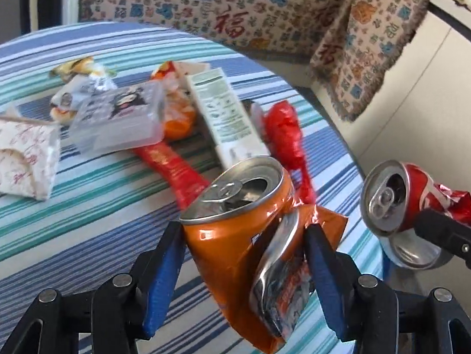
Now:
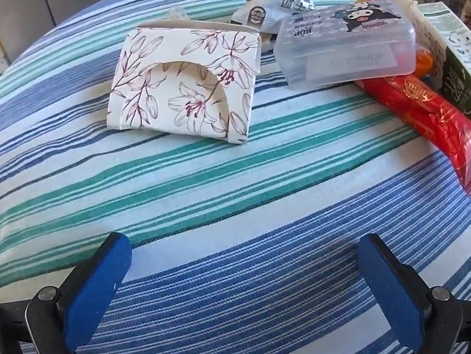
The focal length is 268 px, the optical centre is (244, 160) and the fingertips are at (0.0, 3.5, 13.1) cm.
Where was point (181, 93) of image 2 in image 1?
[12, 168]
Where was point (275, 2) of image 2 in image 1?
[77, 89]
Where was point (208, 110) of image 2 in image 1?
[25, 180]
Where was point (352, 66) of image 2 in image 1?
[116, 142]
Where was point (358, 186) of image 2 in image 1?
[110, 226]
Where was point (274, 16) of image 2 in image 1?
[78, 98]
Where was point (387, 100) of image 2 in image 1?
[147, 161]
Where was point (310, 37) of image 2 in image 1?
[88, 123]
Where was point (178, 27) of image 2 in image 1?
[11, 121]
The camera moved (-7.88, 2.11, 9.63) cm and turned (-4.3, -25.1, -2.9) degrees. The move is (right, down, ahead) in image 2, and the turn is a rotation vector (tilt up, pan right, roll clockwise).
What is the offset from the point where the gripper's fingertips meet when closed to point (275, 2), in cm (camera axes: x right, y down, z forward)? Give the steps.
Same point in image 1: (77, 89)
Lens distortion: too large to triangulate
Depth by eye ≈ 17.3 cm
Right of the camera ≈ 2.3 cm
Down from the camera ≈ -11.7 cm
From the fingertips = (right, down, depth) − fingertips = (2.3, -11.7, 17.3) − (0.0, 3.5, 13.1) = (2.3, -15.2, 4.2) cm
Is that point where the fingertips would close? no
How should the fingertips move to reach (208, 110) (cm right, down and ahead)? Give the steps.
Same point in image 1: (25, 180)
Lens distortion: too large to triangulate
Depth by eye ≈ 14.3 cm
Right of the camera = (x − centre x) × depth / focal length = (208 − 244) × 14.3 / 268 = -1.9 cm
Down from the camera = (y − centre y) × depth / focal length = (110 − 160) × 14.3 / 268 = -2.7 cm
From the fingertips = (right, down, depth) − fingertips = (-1.9, -2.7, 14.3) − (0.0, 3.5, 13.1) = (-1.9, -6.2, 1.2) cm
Is that point where the fingertips would close? no
